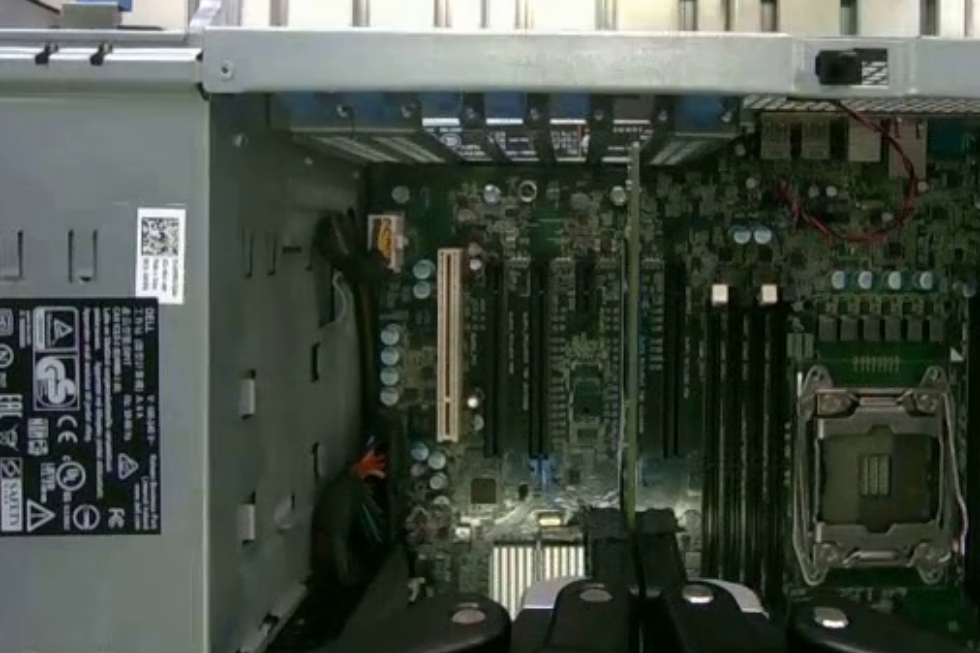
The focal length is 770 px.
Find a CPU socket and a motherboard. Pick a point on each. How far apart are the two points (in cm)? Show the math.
CPU socket: at (878, 497), depth ≈ 35.3 cm
Motherboard: at (775, 338), depth ≈ 35.1 cm
Difference across the image ≈ 8.9 cm
Depth difference = 35.3 - 35.1 = 0.2 cm
Straight-line distance = sqrt(difference across the image^2 + depth difference^2) = sqrt(8.9^2 + 0.2^2) = 8.9 cm
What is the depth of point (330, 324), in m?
0.308
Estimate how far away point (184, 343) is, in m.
0.205
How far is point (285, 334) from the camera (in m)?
0.262
